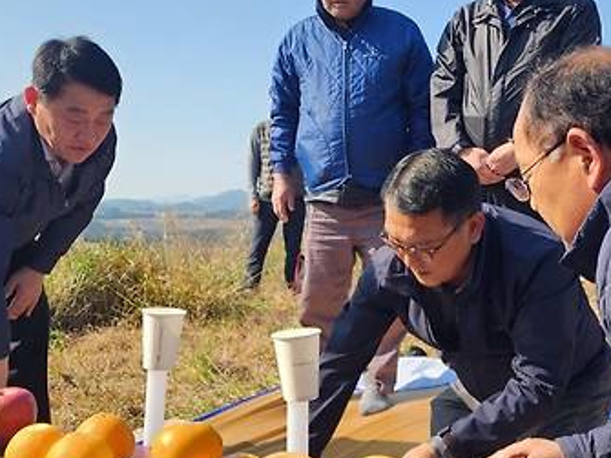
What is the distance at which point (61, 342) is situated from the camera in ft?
20.1

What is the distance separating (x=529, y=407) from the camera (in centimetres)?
220

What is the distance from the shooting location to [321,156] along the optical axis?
3.81 meters

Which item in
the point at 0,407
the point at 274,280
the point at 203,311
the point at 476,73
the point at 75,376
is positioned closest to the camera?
the point at 0,407

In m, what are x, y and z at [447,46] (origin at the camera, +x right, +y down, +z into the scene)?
(0.62, -0.79, 3.63)

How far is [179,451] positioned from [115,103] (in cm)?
149

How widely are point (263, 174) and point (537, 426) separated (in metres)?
4.42

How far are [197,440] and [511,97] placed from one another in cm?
242

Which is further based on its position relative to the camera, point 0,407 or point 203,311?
point 203,311

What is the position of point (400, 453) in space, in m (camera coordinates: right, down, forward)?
(0.37, 0.88, 3.24)

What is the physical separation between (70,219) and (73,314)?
3756 millimetres

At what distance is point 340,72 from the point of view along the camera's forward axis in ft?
12.4

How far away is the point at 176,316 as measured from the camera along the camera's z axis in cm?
195

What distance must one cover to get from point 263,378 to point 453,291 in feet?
9.11

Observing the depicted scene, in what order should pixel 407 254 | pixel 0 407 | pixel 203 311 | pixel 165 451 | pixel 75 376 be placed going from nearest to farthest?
pixel 165 451 < pixel 0 407 < pixel 407 254 < pixel 75 376 < pixel 203 311

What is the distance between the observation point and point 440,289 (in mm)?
2450

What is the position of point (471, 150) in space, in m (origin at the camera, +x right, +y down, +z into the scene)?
(0.68, -0.32, 3.44)

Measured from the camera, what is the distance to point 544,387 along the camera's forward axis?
7.29ft

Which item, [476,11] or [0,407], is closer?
[0,407]

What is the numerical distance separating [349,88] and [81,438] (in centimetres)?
261

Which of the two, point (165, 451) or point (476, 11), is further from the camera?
point (476, 11)

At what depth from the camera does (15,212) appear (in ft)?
9.05

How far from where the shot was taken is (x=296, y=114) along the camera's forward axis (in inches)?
165
